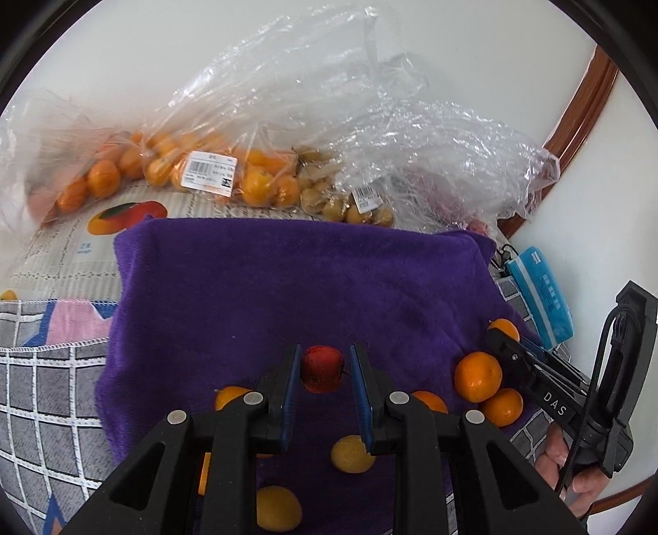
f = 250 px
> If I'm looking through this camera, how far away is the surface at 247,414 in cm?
6.7 centimeters
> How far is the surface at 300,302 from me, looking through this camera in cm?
18.0 centimeters
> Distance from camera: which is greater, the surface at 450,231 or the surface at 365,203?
the surface at 450,231
